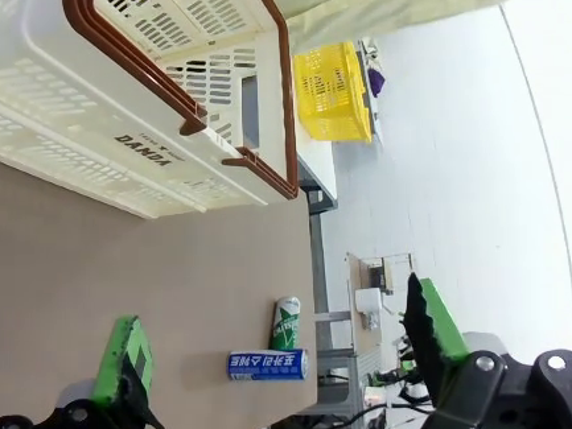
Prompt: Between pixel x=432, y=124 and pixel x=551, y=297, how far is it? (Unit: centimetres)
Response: Roughly 202.8 cm.

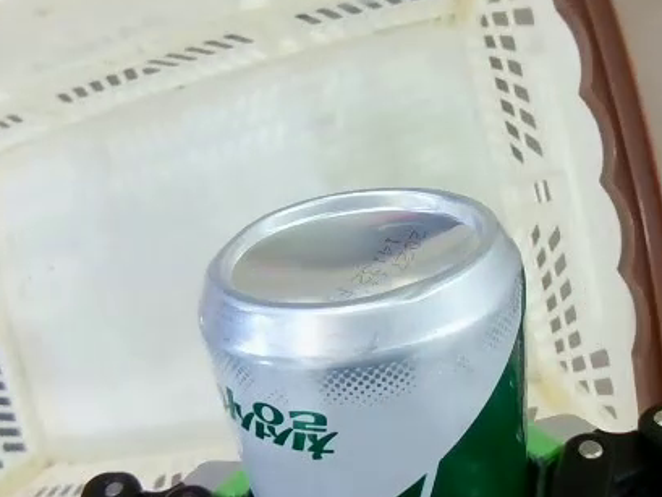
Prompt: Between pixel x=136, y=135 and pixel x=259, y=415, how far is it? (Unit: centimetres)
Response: Roughly 32.4 cm.

